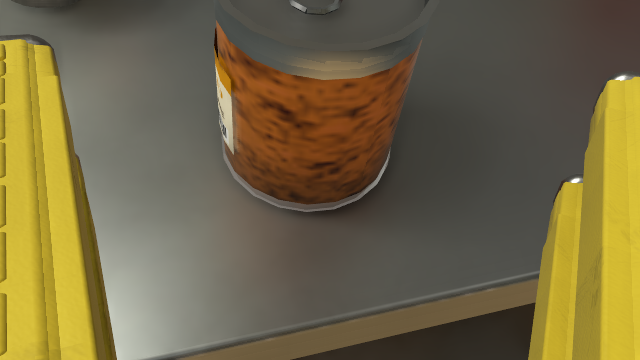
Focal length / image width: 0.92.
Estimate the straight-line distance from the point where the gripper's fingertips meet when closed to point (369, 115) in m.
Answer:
0.081

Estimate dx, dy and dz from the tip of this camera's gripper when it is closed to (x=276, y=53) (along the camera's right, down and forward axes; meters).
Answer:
(-0.017, -0.030, 0.049)

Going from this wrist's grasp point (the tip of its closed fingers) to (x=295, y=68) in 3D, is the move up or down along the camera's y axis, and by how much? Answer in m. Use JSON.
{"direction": "up", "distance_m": 0.025}

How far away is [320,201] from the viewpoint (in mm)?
263

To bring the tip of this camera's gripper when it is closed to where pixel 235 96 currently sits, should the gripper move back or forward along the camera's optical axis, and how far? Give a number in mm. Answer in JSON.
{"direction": "forward", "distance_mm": 83}

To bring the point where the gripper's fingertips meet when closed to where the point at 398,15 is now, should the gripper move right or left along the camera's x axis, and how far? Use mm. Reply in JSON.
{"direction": "right", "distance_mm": 26}

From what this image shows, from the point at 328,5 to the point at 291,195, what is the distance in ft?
0.290

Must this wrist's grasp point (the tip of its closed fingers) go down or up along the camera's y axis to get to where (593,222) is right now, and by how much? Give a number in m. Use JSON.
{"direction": "down", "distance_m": 0.020}

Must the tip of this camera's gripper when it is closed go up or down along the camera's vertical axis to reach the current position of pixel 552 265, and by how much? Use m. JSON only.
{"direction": "down", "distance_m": 0.031}

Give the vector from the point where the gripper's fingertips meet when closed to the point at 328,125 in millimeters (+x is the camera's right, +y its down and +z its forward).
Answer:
(1, -8, 75)

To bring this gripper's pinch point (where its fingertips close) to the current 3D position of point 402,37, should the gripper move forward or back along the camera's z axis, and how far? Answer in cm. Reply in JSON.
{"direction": "forward", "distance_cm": 4.9}

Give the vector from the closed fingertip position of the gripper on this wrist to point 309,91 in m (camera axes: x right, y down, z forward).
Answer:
(-0.006, -0.019, 0.060)

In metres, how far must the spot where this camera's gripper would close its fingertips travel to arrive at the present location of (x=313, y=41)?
0.061

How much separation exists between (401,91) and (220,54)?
0.235ft

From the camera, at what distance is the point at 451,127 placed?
310 mm

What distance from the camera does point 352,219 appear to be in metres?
0.271

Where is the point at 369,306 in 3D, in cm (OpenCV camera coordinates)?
(2.1, 5.3, 24.6)

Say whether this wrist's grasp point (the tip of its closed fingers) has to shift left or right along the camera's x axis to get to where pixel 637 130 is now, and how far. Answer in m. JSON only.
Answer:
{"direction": "right", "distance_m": 0.060}

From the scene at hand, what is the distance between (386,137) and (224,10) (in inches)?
3.47

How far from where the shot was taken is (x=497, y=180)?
292 millimetres
